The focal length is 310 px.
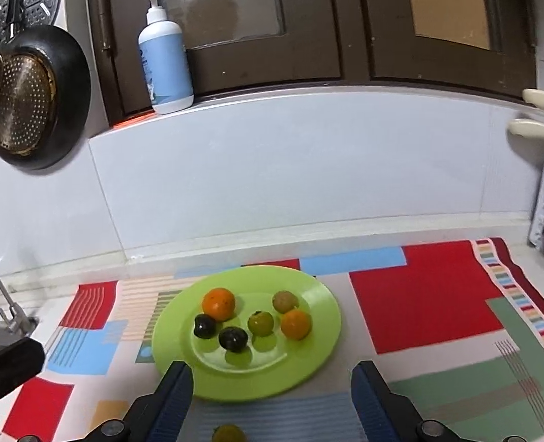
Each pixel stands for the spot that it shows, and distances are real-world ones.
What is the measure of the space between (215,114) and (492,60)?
1.561ft

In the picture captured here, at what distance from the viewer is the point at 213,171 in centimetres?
41.9

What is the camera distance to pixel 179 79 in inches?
14.89

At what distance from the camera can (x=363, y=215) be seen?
0.45m

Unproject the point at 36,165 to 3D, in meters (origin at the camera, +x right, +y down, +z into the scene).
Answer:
(-0.354, -0.105, 0.375)

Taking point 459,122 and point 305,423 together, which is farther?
point 459,122

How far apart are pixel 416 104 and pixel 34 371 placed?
1.555ft

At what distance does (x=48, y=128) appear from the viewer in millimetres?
335

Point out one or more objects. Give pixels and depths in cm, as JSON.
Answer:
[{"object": "green plate", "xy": [321, 339], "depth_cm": 30.4}, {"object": "patchwork mat", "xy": [446, 298], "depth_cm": 35.3}, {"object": "pale green fruit", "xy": [261, 323], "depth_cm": 32.4}, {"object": "small green fruit", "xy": [228, 437], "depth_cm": 20.5}]

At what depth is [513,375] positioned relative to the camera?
227 millimetres

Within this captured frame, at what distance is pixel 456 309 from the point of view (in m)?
0.33

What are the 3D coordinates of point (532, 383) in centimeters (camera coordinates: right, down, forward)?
(27.8, 15.2, 21.0)

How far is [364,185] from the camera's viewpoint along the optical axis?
0.43 m

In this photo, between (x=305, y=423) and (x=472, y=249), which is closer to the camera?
(x=305, y=423)

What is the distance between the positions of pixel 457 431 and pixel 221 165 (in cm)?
40.9

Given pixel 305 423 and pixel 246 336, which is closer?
pixel 305 423

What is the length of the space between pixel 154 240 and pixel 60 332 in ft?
0.68

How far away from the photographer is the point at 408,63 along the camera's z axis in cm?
41.3
